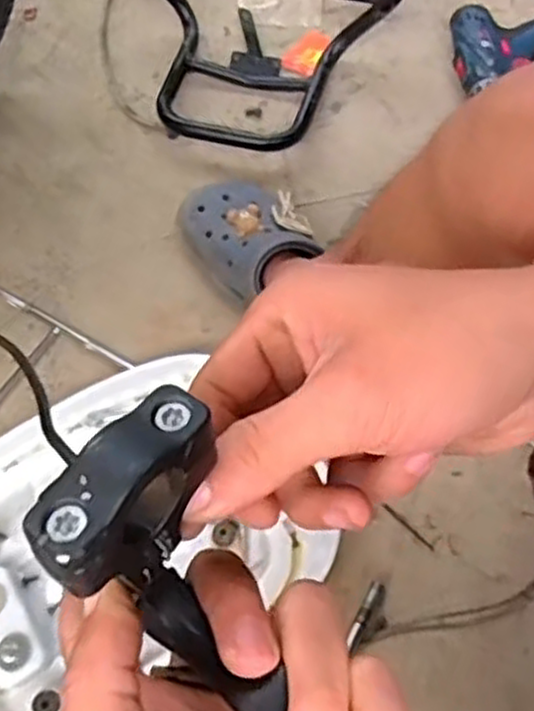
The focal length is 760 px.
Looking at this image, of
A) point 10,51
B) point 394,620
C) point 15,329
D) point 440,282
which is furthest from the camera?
point 10,51

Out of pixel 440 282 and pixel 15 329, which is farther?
pixel 15 329

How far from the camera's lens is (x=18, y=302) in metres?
0.777

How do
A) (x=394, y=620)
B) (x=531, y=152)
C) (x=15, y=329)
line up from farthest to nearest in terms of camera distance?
(x=15, y=329) > (x=394, y=620) > (x=531, y=152)

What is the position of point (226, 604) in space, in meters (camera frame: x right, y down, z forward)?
(-0.011, 0.069, 0.219)

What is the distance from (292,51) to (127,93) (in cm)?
20.1

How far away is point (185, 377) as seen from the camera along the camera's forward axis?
0.703 metres

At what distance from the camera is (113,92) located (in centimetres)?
86.8

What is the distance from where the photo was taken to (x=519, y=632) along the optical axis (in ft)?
2.119

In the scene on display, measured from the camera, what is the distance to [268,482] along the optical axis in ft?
0.697

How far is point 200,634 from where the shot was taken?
0.225m

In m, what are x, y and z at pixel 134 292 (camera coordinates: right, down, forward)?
(-0.134, -0.065, 0.779)

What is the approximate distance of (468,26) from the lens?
2.727 feet

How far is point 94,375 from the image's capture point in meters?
0.748

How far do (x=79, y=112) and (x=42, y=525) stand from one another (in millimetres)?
774

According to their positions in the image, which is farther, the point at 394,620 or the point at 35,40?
the point at 35,40

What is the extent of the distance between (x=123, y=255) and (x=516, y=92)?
544 millimetres

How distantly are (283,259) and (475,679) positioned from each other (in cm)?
38.7

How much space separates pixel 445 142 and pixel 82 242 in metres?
0.518

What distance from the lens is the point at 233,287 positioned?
733 mm

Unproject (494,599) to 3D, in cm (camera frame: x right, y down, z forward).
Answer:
(19.2, 20.5, 65.4)

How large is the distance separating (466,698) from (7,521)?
1.343ft

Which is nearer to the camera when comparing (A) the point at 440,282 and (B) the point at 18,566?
(A) the point at 440,282
